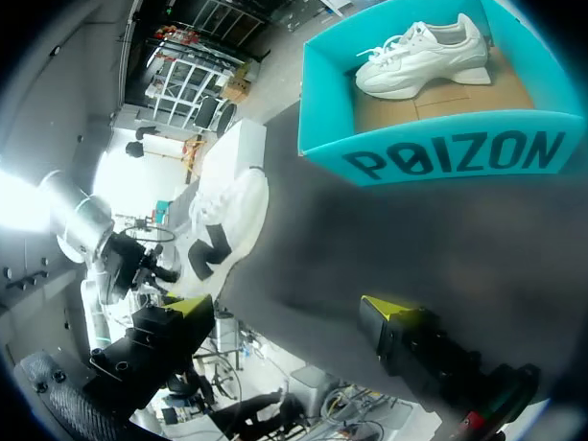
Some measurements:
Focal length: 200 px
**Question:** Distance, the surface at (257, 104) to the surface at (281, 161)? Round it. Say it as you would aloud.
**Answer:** two hundred forty-eight centimetres

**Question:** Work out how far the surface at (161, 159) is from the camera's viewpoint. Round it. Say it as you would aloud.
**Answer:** three hundred ninety centimetres

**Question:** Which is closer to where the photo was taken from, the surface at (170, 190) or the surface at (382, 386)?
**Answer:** the surface at (382, 386)

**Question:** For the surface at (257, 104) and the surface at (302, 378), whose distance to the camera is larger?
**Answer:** the surface at (257, 104)

